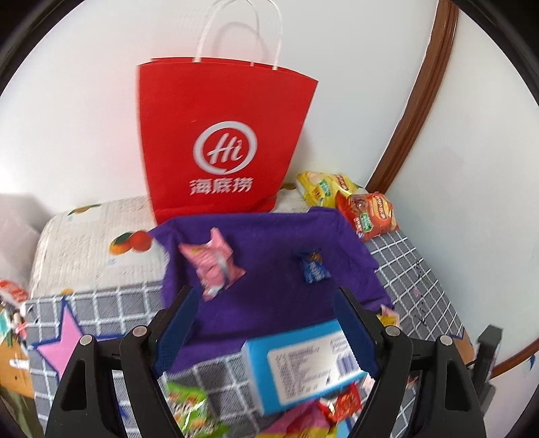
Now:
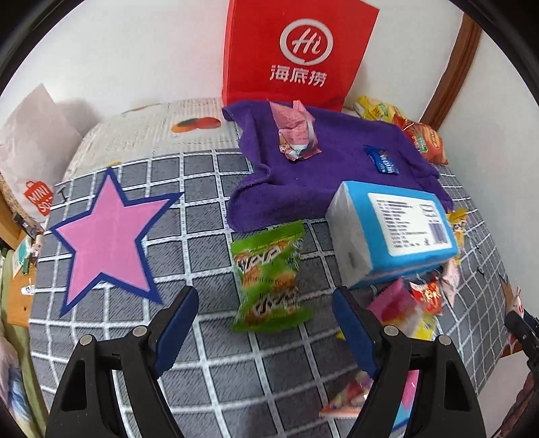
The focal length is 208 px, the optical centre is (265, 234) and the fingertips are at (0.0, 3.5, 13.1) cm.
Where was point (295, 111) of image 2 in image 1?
[208, 255]
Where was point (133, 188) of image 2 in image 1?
[86, 323]
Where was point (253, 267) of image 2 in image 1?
[177, 414]
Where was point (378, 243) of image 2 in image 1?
[270, 397]
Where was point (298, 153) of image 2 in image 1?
[216, 292]
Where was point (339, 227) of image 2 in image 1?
[247, 371]
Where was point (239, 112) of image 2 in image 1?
[162, 239]
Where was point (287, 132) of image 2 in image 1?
[203, 274]
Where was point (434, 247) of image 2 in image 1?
[335, 383]
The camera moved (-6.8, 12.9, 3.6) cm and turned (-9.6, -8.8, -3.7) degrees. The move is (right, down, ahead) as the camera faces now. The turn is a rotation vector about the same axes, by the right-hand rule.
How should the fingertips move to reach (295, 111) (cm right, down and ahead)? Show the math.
Same point in image 1: (208, 255)
Lens distortion: too large to triangulate
Estimated depth ≈ 21.9 cm
Right of the camera ≈ 3.7 cm
Down from the camera ≈ -14.9 cm
Offset = (right, down, depth) - fingertips = (3.7, -14.9, 21.9) - (0.0, 3.5, 13.1) = (3.7, -18.4, 8.8) cm
Is that point where the fingertips would close? no
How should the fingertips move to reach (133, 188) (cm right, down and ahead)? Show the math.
Same point in image 1: (86, 323)
Lens distortion: too large to triangulate
Estimated depth ≈ 20.6 cm
Right of the camera ≈ -15.8 cm
Down from the camera ≈ -5.5 cm
Offset = (right, down, depth) - fingertips = (-15.8, -5.5, 20.6) - (0.0, 3.5, 13.1) = (-15.8, -9.0, 7.5) cm
Is that point where the fingertips would close? no
